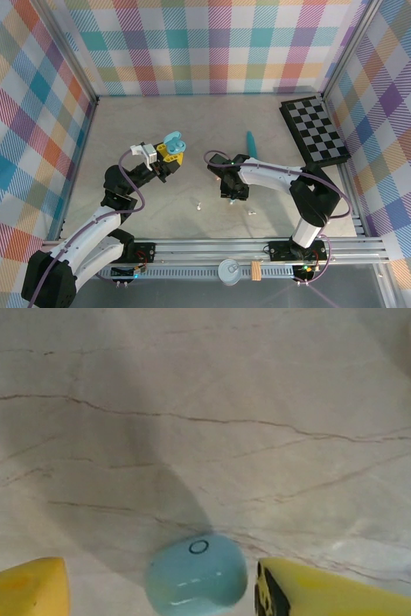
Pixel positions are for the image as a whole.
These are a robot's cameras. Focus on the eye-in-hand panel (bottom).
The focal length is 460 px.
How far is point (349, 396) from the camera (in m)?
0.09
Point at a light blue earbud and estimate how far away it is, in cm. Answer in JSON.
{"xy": [195, 574], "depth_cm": 9.2}
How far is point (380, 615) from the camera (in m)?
0.07
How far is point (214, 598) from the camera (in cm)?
9.1
